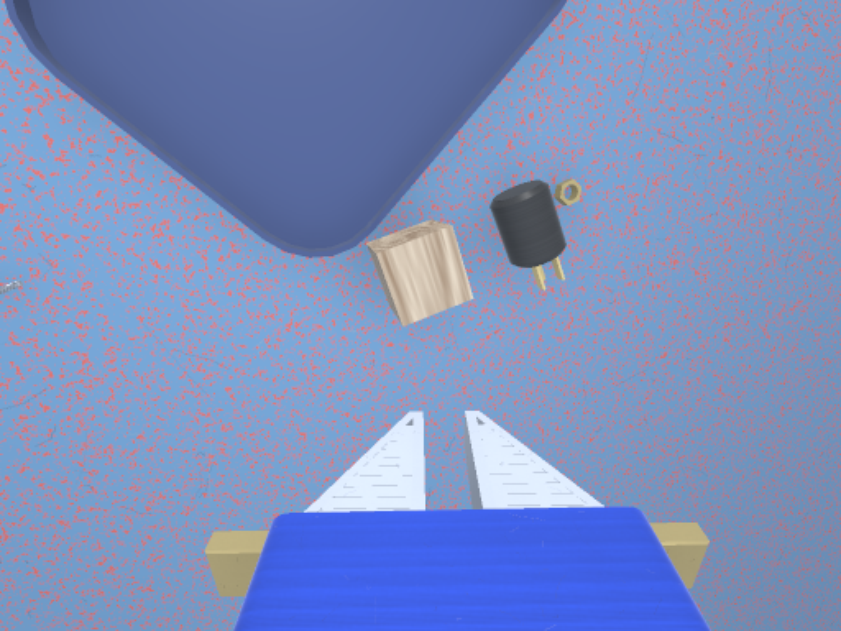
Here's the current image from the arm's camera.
- alignment move for the block seen at (421,270)?
A) 0.7 cm left / 3.1 cm up
B) 0.7 cm left / 3.1 cm down
- A
- alignment move for the nut seen at (574,194)?
A) 8.3 cm right / 5.7 cm down
B) 8.3 cm left / 5.7 cm up
C) 8.3 cm right / 5.7 cm up
D) 8.3 cm left / 5.7 cm down
- C
- alignment move for the plug seen at (529,227)?
A) 4.9 cm left / 4.6 cm down
B) 4.9 cm right / 4.6 cm down
C) 4.9 cm right / 4.6 cm up
D) 4.9 cm left / 4.6 cm up
- C
- alignment move for point (716,48)?
A) 16.7 cm left / 13.5 cm up
B) 16.7 cm left / 13.5 cm down
C) 16.7 cm right / 13.5 cm down
D) 16.7 cm right / 13.5 cm up
- D
- alignment move for point (807,493)?
A) 35.1 cm left / 21.8 cm down
B) 35.1 cm right / 21.8 cm down
C) 35.1 cm left / 21.8 cm up
D) 35.1 cm right / 21.8 cm up
- B
- Please tell me how far I should go up or down in the gripper frame to center on point (441,439).
A) 9.5 cm up
B) 9.5 cm down
- B
